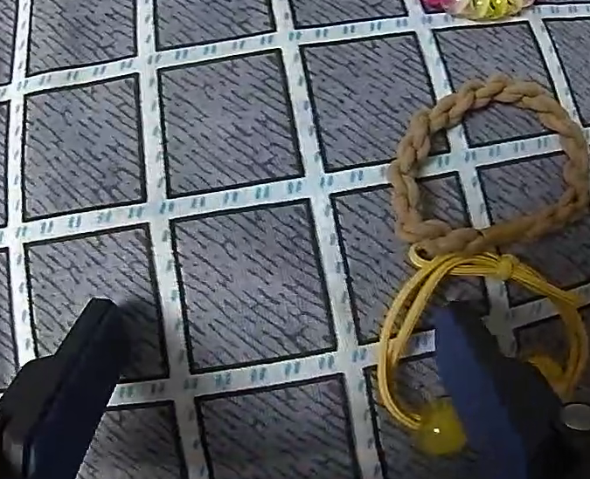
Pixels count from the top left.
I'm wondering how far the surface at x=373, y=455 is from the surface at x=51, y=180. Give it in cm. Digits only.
10.6
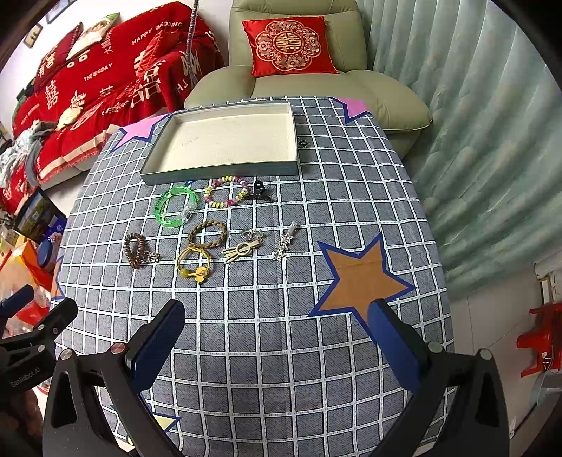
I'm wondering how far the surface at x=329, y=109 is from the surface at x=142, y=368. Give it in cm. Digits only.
61.6
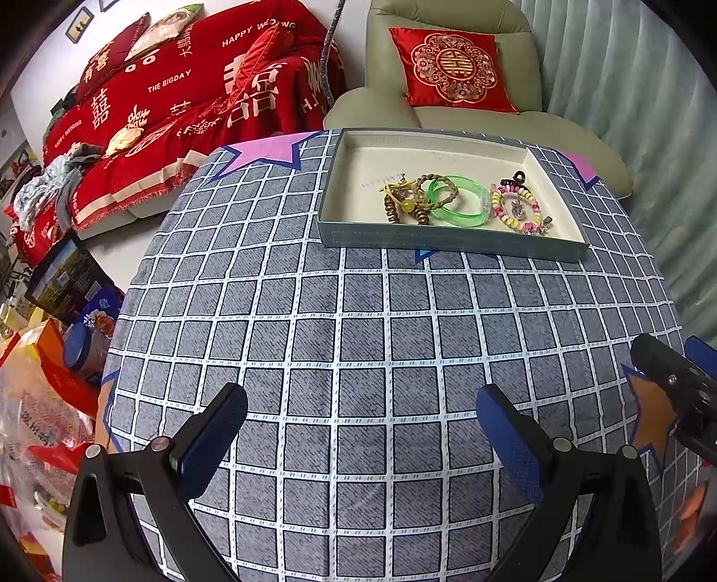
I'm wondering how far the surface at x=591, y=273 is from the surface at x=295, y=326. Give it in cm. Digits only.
33.0
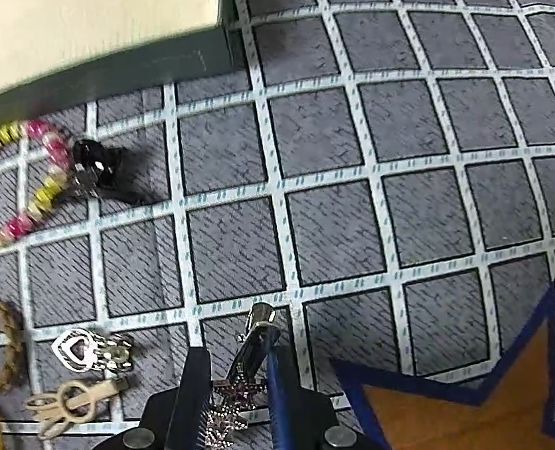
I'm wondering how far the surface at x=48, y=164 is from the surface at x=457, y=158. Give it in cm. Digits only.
19.0
